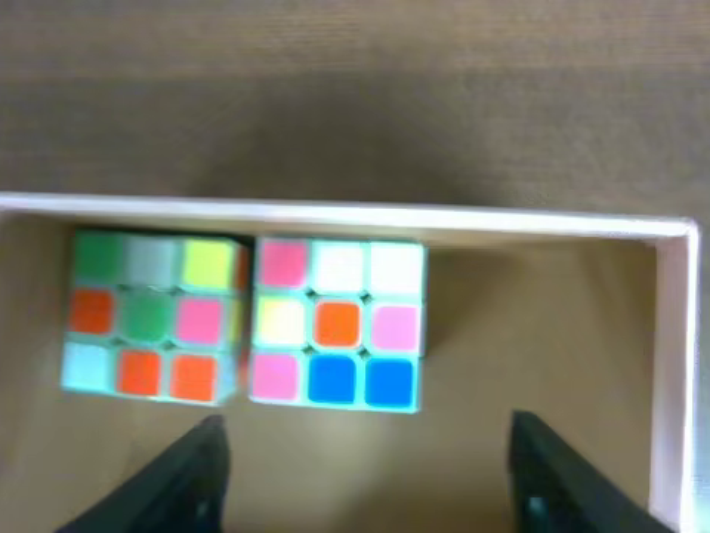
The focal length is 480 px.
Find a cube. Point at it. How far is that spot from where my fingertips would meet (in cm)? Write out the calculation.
Where the fingertips would meet: at (354, 441), depth ≈ 9.5 cm
Cube: at (160, 283), depth ≈ 16.5 cm
Forward = object depth − fingertip depth = 16.5 − 9.5 = 7.0 cm
Right of the fingertips ≈ -6.7 cm
Down from the fingertips ≈ -2.8 cm
Distance = √(forward² + right² + down²) = √(7.0² + (-6.7)² + (-2.8)²) = 10.1 cm
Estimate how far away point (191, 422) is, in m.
0.220
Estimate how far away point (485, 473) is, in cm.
21.4
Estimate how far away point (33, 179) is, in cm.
23.0
